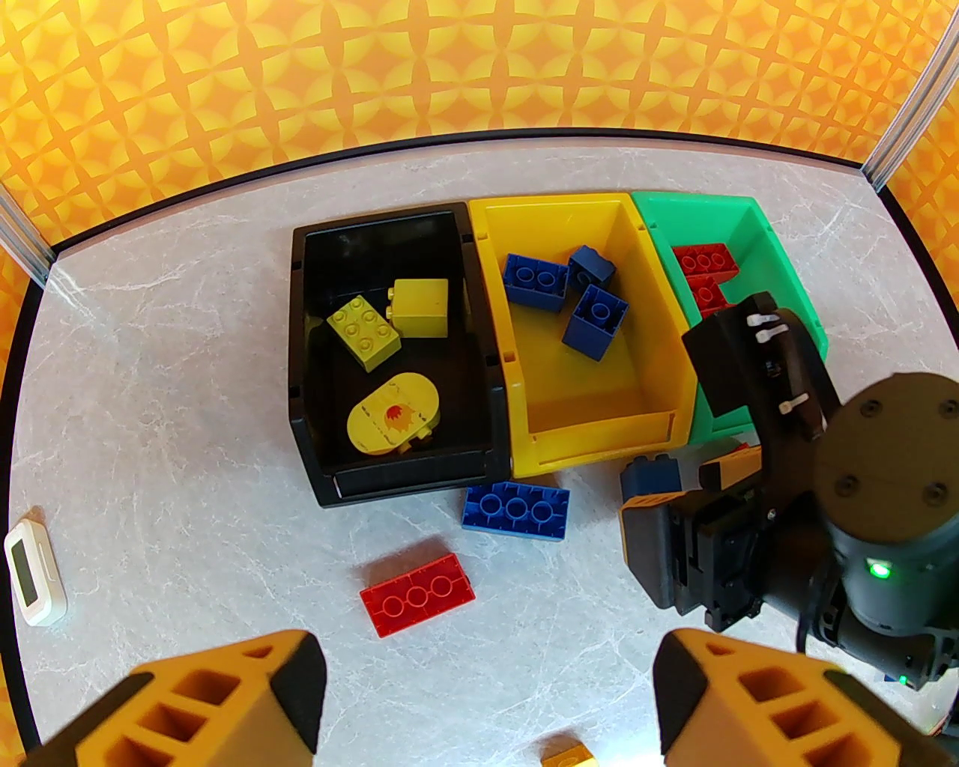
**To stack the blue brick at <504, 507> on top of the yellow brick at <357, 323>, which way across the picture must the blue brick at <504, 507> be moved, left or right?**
left

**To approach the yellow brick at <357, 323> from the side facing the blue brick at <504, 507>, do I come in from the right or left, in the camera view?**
right

